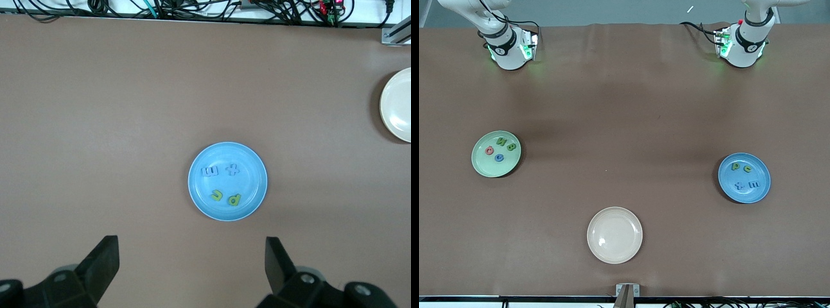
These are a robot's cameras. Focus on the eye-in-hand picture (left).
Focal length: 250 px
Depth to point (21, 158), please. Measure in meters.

about 0.64 m

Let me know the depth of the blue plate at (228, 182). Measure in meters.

about 0.65 m

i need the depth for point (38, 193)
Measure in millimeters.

about 641 mm

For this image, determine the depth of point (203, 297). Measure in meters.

about 0.65 m

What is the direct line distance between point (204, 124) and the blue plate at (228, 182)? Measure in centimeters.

about 16 cm

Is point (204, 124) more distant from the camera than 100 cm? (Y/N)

N

